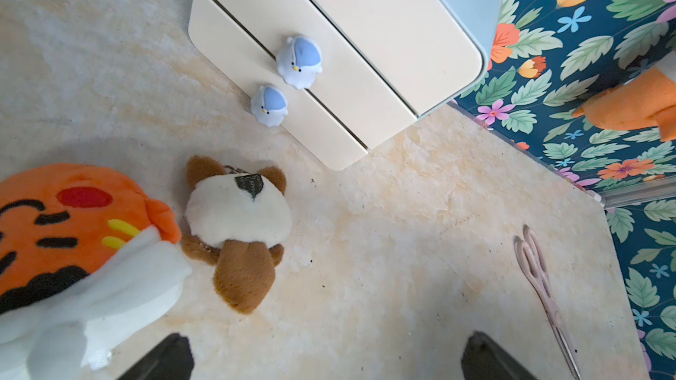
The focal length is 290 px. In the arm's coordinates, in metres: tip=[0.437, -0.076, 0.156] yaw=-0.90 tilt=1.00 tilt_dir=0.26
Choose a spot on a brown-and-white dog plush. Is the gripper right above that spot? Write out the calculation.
Brown-and-white dog plush: pixel (238, 212)
Going straight down, the gripper lands at: (227, 332)
Error right in the image ≈ -0.013 m, after correcting for the viewing angle (in raw pixels, the point is right of the landing spot)
Error up in the image ≈ 0.069 m
Image right, in the arm's axes = (cos(yaw), sin(yaw)) = (cos(-0.90), sin(-0.90)) = (0.622, -0.783)
Image up, in the arm's axes = (-sin(yaw), cos(yaw)) = (0.783, 0.622)
Move = error right × image right + error up × image up = -0.013 × (0.622, -0.783) + 0.069 × (0.783, 0.622) = (0.046, 0.053) m
Goal = tip + move = (0.437, -0.076) + (0.046, 0.053) = (0.483, -0.023) m
Distance to move = √(0.046² + 0.053²) = 0.070 m
Lined up (within 0.02 m)? 0.070 ≥ 0.02, so no
